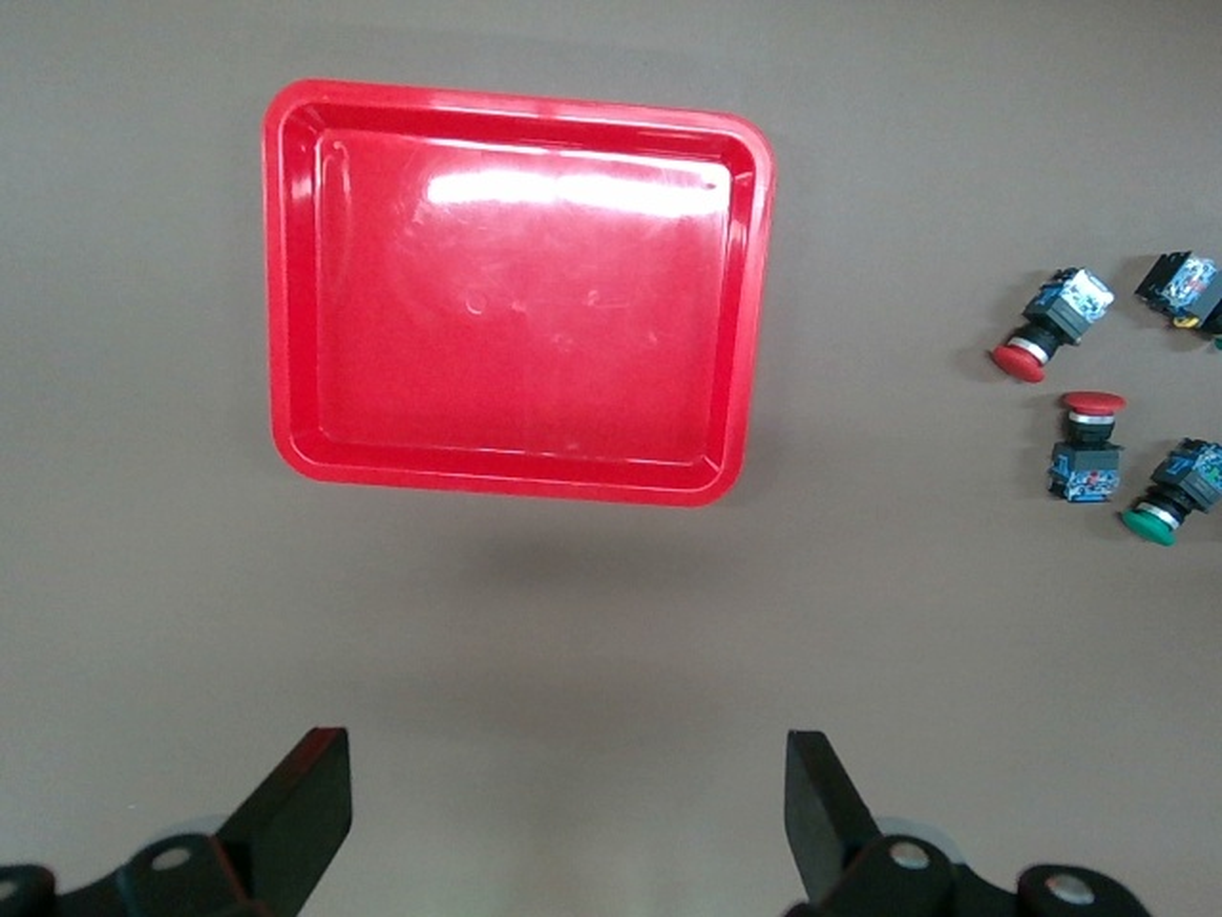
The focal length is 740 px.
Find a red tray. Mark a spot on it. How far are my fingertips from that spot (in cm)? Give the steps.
Where the fingertips would meet: pixel (570, 746), depth ≈ 16.4 cm
Red tray: pixel (516, 285), depth ≈ 52.2 cm
Forward = object depth - fingertip depth = 52.2 - 16.4 = 35.8 cm
Right of the fingertips ≈ -6.0 cm
Down from the fingertips ≈ -19.0 cm
Distance = √(forward² + right² + down²) = √(35.8² + (-6.0)² + (-19.0)²) = 41.0 cm
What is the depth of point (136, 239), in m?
0.51
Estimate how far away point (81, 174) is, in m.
0.50
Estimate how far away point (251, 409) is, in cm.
54.0
